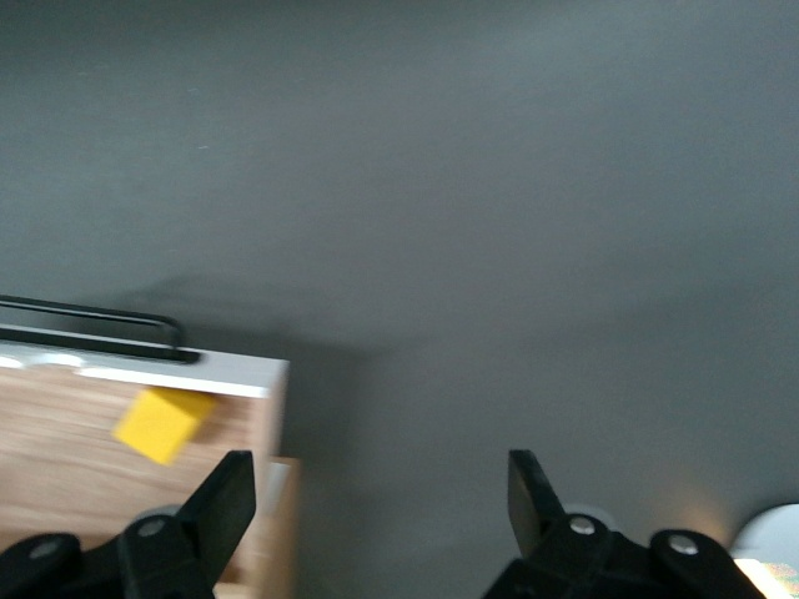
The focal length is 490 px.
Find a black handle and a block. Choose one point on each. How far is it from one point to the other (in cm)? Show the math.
Black handle: pixel (170, 350), depth ~ 40.3 cm
Block: pixel (165, 417), depth ~ 38.5 cm
Gap across the image ~ 5.3 cm
Depth gap = 40.3 - 38.5 = 1.8 cm
Straight-line distance = sqrt(gap across the image**2 + depth gap**2) = sqrt(5.3**2 + 1.8**2) = 5.6 cm
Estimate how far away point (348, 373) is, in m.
0.555
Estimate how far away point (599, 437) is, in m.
0.592
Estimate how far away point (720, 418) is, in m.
0.597
